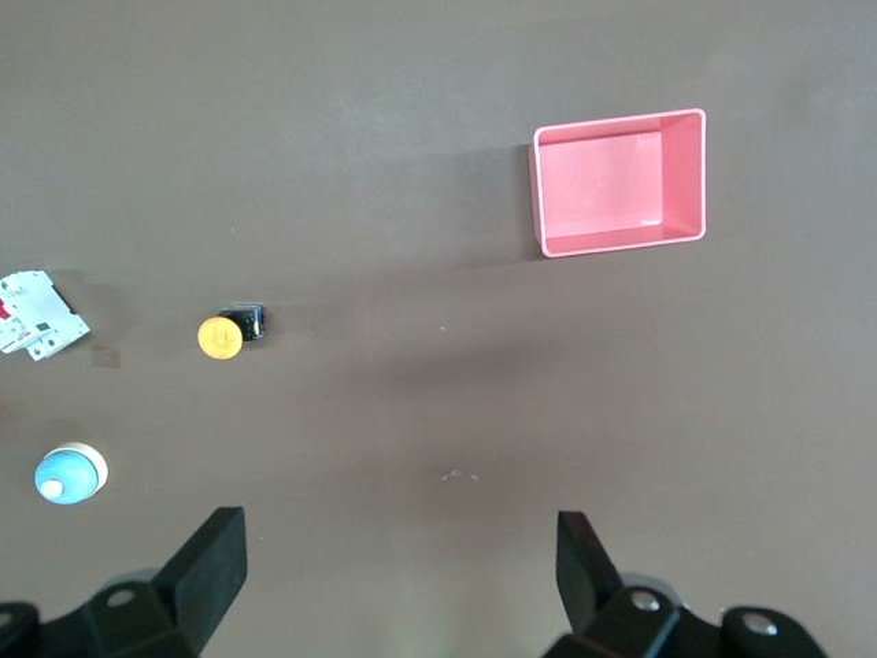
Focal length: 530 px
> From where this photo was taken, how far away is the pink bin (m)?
0.520 m
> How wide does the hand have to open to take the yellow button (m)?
0.039 m
